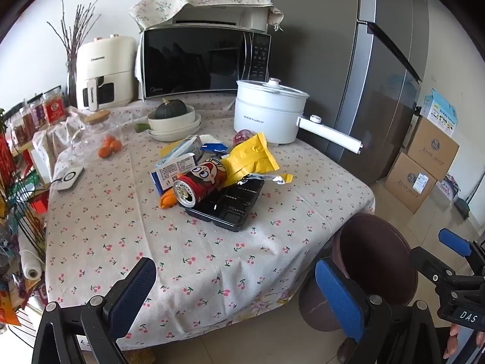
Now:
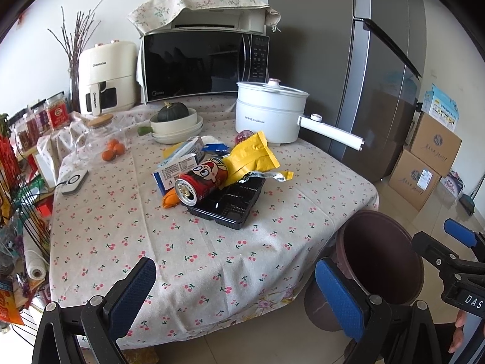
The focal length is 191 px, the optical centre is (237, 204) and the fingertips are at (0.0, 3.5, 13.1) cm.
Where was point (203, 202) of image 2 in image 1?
[201, 203]
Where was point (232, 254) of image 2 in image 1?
[231, 257]
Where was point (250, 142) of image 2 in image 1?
[250, 144]
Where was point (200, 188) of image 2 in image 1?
[199, 190]
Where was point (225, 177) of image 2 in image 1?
[224, 178]
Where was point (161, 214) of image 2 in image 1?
[159, 214]
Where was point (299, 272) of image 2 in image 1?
[295, 275]
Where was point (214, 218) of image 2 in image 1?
[212, 220]
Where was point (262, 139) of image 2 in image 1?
[262, 141]
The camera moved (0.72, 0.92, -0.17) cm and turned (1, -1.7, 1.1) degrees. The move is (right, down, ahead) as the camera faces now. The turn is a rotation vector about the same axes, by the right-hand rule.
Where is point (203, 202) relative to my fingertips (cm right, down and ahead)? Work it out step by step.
Match in image 1: (201, 203)
Lens distortion: small
Corrected for the turn = (201, 203) rotated by (-1, 1.7, -1.1) degrees = (207, 207)
Shift in y = 207 − 202 = 5 px, too small to triangulate
Depth ≈ 30.3 cm
Right of the camera = (x − centre x) × depth / focal length = (203 − 237) × 30.3 / 191 = -5.4 cm
Down from the camera = (y − centre y) × depth / focal length = (202 − 204) × 30.3 / 191 = -0.3 cm
Offset = (right, down, depth) − fingertips = (-5.4, -0.3, 30.3) − (0.0, 3.5, 13.1) = (-5.4, -3.8, 17.2) cm
Between the fingers? no
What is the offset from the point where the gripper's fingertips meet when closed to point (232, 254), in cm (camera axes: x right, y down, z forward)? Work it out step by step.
Match in image 1: (231, 257)
Lens distortion: small
Corrected for the turn = (231, 257) rotated by (-1, 1.7, -1.1) degrees = (238, 261)
Shift in y = 261 − 254 = 7 px, too small to triangulate
Depth ≈ 27.0 cm
Right of the camera ≈ -0.6 cm
Down from the camera ≈ 7.3 cm
Offset = (right, down, depth) − fingertips = (-0.6, 7.3, 27.0) − (0.0, 3.5, 13.1) = (-0.6, 3.8, 13.9) cm
Between the fingers? no
